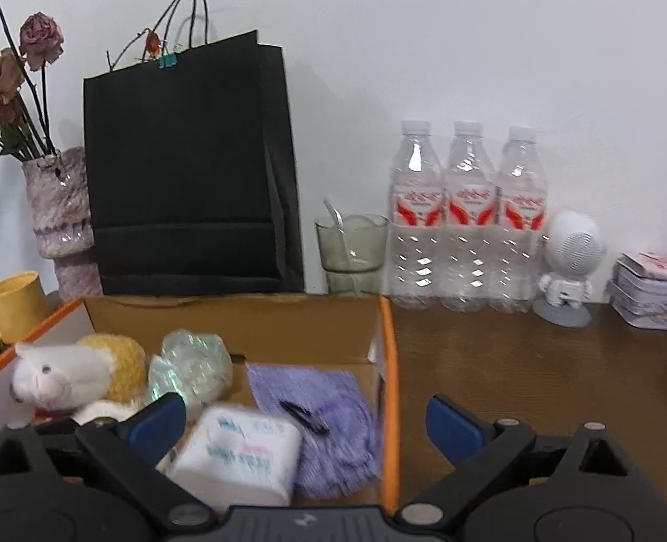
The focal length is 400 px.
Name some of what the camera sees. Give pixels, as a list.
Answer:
- black carabiner [304, 414]

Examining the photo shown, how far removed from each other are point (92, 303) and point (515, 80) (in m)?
0.559

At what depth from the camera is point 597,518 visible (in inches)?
1.76

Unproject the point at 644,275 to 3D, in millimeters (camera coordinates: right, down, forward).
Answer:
(398, -5, 390)

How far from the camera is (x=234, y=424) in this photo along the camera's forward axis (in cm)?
21.2

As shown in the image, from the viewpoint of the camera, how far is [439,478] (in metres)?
0.238

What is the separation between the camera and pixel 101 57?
47.0 centimetres

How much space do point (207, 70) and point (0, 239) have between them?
653 millimetres

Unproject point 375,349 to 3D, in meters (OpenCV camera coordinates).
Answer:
(0.038, 0.070, 0.348)

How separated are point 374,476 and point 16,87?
559 mm

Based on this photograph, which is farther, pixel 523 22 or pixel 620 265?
pixel 620 265

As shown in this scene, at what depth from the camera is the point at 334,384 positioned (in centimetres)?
30.8

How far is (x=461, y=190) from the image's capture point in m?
0.423

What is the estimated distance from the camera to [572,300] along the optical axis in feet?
1.432

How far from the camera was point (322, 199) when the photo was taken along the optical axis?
1.665 ft

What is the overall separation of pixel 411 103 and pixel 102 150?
378mm

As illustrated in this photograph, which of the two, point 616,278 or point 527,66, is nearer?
point 527,66

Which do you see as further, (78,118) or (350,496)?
(78,118)
